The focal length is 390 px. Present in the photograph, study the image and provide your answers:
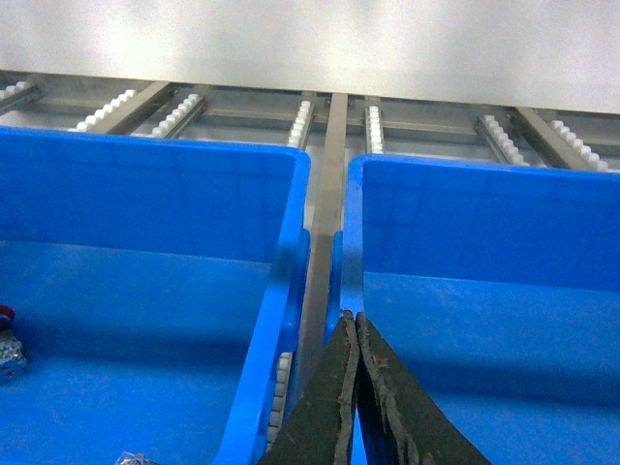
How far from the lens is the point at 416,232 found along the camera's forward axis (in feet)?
1.457

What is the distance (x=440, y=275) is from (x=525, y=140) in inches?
23.94

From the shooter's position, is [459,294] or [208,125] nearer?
[459,294]

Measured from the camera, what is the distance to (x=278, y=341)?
0.742 ft

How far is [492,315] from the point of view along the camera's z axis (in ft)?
1.486

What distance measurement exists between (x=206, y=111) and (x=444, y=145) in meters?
0.615

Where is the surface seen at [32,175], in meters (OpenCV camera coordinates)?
(-0.321, -0.078, 0.441)

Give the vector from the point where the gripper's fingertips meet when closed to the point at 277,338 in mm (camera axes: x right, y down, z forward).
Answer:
(-31, 31, 124)

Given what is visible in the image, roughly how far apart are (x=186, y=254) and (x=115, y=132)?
46.0 cm

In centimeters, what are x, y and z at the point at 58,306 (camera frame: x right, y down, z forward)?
(-29.0, 6.9, 44.1)

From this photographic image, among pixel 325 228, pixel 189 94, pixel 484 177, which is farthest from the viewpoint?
pixel 189 94

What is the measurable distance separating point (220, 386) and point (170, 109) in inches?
31.84

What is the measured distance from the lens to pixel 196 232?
0.471 m

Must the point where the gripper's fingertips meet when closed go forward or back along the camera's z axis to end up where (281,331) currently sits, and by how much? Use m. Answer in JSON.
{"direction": "forward", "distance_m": 0.155}

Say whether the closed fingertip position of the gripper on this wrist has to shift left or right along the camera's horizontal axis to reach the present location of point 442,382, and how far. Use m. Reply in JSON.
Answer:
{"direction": "right", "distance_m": 0.117}

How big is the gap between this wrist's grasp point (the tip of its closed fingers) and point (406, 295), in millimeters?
381

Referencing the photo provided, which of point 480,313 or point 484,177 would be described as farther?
point 480,313

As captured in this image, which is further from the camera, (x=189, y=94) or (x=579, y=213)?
(x=189, y=94)

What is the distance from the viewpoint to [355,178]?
0.362m

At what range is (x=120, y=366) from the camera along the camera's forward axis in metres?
0.389

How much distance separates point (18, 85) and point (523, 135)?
48.83 inches

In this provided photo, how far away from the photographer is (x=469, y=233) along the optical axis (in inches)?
17.35

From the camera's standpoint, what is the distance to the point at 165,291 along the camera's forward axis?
459 mm

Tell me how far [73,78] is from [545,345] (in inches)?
46.85

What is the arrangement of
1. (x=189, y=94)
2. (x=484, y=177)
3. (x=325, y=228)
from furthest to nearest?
(x=189, y=94) → (x=325, y=228) → (x=484, y=177)

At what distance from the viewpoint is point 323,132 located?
0.965 meters

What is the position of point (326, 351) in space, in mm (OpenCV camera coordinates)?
(2, 22, 83)
